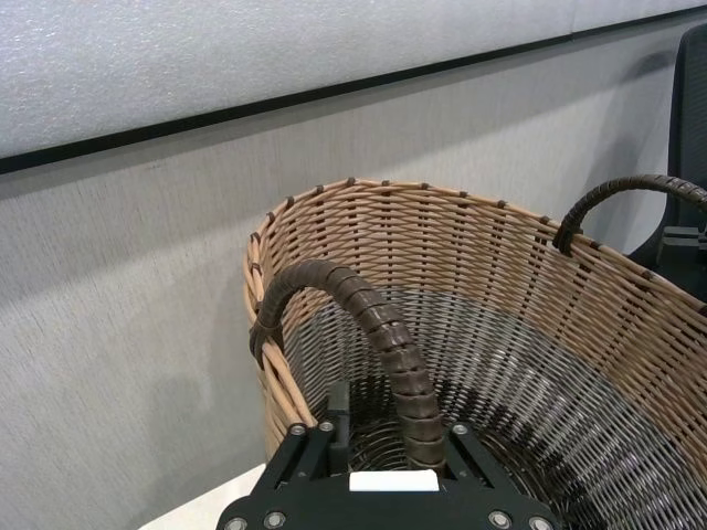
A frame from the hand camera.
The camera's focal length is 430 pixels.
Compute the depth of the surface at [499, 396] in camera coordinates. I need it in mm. 468 mm
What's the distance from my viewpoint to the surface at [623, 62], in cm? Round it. 90 cm
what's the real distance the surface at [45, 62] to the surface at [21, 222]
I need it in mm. 134 mm
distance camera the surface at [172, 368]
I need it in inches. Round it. 21 in
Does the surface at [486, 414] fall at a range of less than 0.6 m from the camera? yes
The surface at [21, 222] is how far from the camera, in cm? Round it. 36 cm
